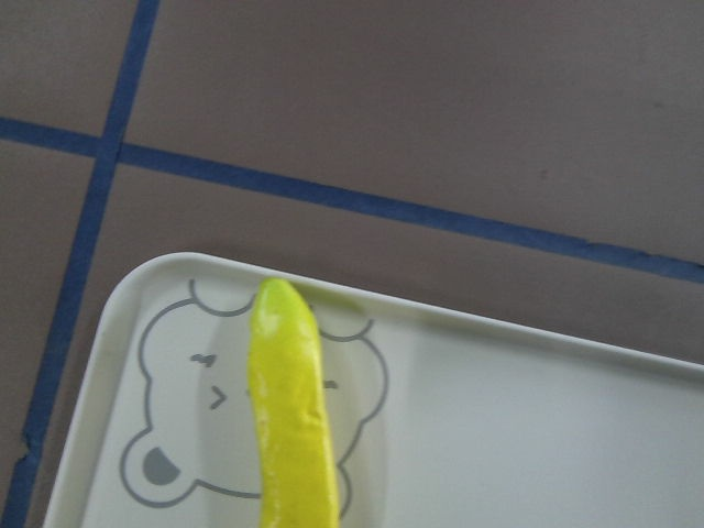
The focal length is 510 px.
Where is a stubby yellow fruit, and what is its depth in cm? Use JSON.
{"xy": [284, 367], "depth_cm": 20.2}
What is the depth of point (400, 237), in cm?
24.5
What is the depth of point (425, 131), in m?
0.251
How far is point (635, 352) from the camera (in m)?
0.242
